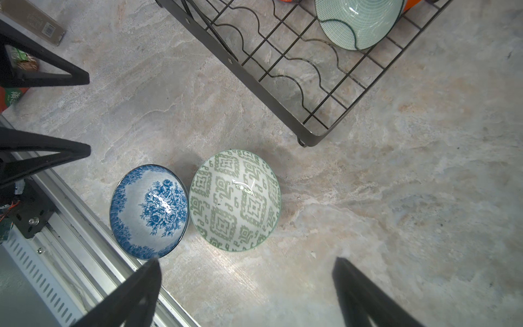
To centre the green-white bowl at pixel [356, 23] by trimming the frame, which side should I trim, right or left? left
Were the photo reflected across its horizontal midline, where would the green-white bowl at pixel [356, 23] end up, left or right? right
